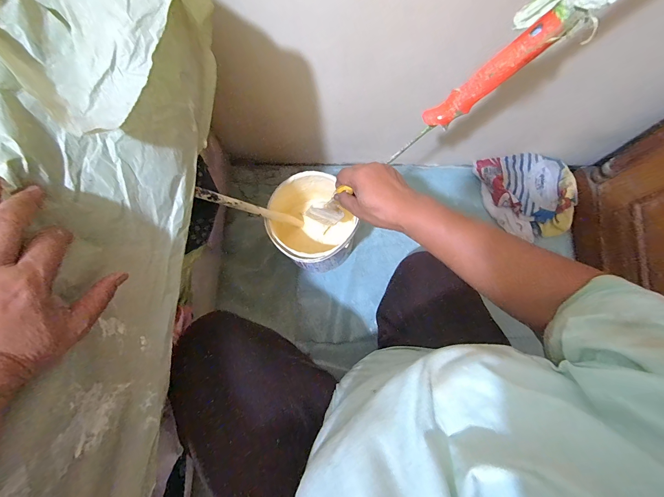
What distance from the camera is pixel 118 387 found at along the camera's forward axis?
316 mm

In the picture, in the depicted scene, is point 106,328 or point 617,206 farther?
point 617,206

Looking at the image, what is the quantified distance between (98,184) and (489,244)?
1.336 feet

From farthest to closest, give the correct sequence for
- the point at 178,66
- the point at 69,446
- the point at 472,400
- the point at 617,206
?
1. the point at 617,206
2. the point at 178,66
3. the point at 69,446
4. the point at 472,400

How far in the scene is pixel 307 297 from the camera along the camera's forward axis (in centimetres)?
72.6

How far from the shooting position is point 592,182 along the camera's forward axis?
0.683m

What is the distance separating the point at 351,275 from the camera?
2.422ft

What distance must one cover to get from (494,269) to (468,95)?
0.217m

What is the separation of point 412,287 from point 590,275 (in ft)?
0.906

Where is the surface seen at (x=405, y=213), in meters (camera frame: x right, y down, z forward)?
(0.089, -0.043, 0.362)

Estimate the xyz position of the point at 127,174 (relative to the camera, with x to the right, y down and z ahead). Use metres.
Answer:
(-0.205, -0.075, 0.298)

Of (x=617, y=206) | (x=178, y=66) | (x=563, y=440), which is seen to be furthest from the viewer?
(x=617, y=206)

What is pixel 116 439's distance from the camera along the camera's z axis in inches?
12.19

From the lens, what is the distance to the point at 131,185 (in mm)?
303

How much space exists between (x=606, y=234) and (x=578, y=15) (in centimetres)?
53.6

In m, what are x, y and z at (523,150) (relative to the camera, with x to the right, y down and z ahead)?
(0.481, -0.246, 0.747)

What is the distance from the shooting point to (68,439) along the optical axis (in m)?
0.264

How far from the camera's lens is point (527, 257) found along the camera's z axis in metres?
0.319

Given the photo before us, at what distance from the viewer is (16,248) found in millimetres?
216

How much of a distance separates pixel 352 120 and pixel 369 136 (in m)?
0.063

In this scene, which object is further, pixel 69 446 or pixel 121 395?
pixel 121 395

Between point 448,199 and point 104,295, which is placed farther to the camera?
point 448,199

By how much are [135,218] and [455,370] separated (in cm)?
34.7
